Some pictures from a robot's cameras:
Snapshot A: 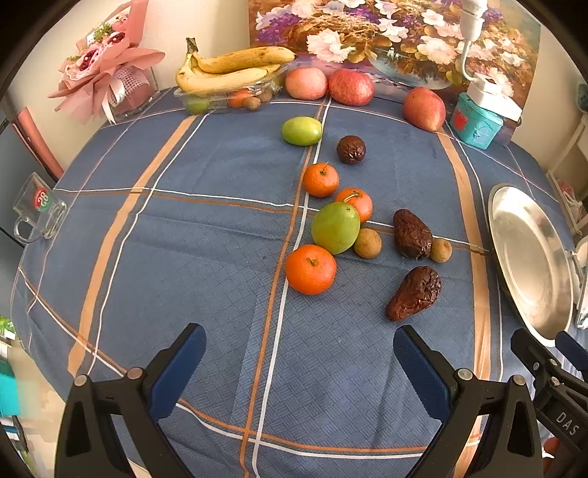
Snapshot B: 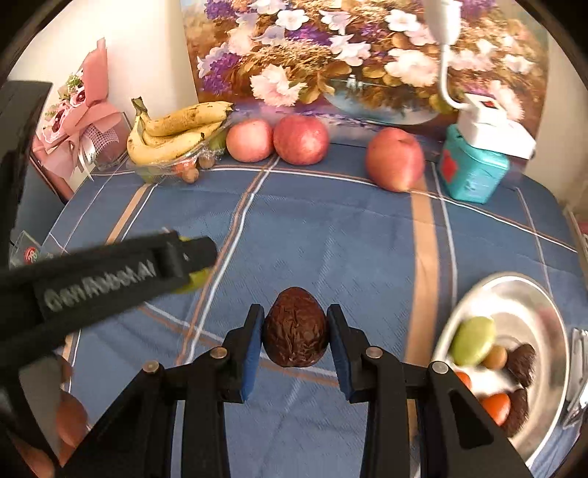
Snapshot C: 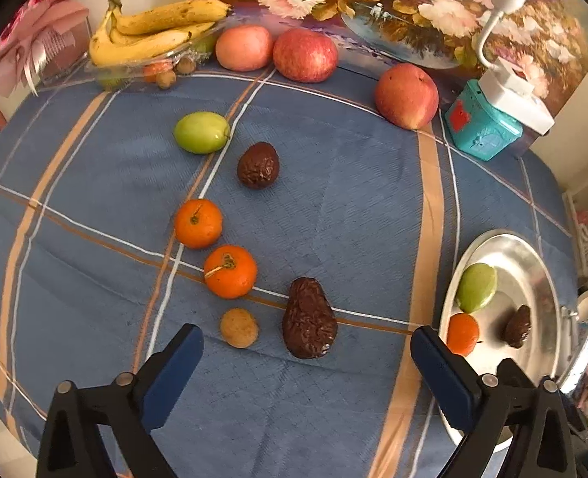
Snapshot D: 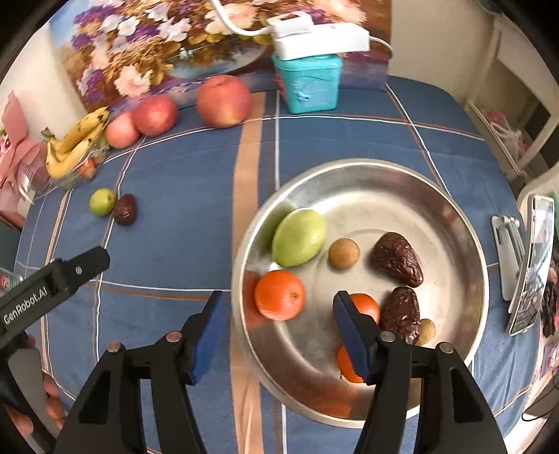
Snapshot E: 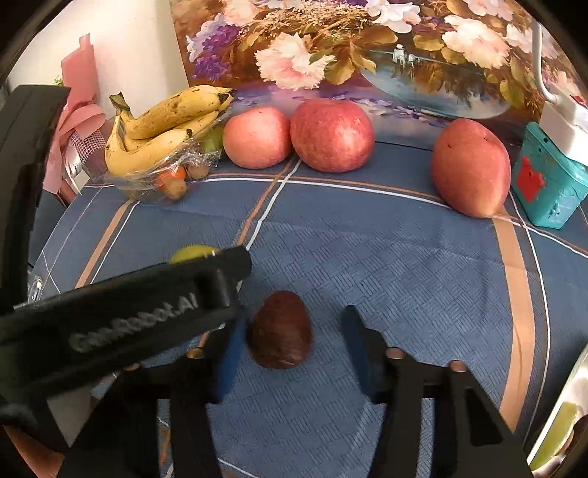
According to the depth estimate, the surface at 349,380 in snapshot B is 6.3 centimeters from the camera.
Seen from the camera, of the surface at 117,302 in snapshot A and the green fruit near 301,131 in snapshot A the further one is the green fruit near 301,131 in snapshot A.
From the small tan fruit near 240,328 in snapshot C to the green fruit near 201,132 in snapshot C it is 15.5 centimeters.
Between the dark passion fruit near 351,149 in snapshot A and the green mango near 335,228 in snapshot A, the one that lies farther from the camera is the dark passion fruit.
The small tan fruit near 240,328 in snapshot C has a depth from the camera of 14.6 centimeters.
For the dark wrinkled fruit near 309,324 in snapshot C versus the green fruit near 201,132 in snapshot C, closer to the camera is the dark wrinkled fruit.
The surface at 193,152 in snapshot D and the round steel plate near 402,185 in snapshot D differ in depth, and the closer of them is the round steel plate near 402,185 in snapshot D.
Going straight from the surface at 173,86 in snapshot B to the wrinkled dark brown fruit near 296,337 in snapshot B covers 53.1 centimeters.
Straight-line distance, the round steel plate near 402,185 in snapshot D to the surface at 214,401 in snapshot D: 26.7 centimeters.
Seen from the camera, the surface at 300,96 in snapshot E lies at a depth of 20.1 centimeters.
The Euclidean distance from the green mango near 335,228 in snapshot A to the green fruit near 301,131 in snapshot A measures 14.8 centimeters.
